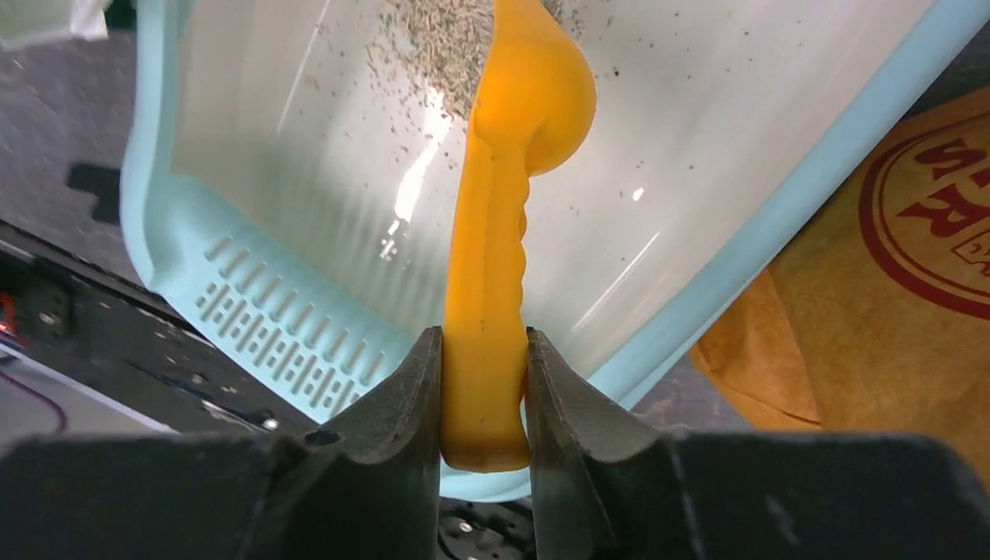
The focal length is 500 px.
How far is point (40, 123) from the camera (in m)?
0.42
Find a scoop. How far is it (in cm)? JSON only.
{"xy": [534, 98], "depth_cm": 16.1}
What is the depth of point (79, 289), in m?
0.47
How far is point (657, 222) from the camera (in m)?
0.34
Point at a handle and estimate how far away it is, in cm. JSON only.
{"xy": [482, 436], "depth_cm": 11.8}
